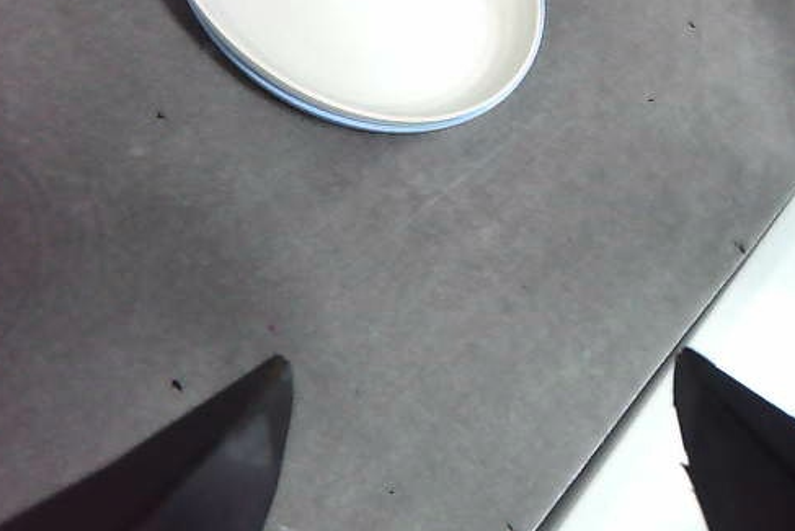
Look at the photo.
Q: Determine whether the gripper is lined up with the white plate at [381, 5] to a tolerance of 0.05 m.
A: No.
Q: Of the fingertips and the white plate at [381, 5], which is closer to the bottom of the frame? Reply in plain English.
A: The fingertips are nearer the bottom of the frame than the white plate at [381, 5].
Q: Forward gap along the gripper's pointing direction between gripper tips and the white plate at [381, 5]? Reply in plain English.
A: The remaining forward travel before the fingers are even with the white plate at [381, 5] is 13 in.
